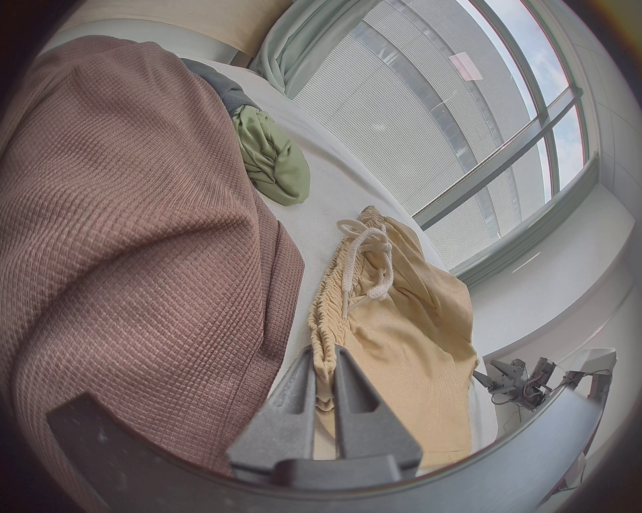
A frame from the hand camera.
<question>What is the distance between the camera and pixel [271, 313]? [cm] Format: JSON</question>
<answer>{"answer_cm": 9.4}</answer>
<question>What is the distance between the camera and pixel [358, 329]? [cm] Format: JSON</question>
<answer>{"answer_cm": 12.2}</answer>
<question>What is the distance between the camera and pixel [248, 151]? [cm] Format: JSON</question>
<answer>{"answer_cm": 14.2}</answer>
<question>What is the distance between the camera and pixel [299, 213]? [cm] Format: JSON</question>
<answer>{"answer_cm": 18.1}</answer>
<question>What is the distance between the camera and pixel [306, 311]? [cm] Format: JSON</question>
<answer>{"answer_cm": 11.9}</answer>
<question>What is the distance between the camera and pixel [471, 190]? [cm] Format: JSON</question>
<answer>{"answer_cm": 99.8}</answer>
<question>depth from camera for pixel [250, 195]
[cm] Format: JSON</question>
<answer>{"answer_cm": 10.0}</answer>
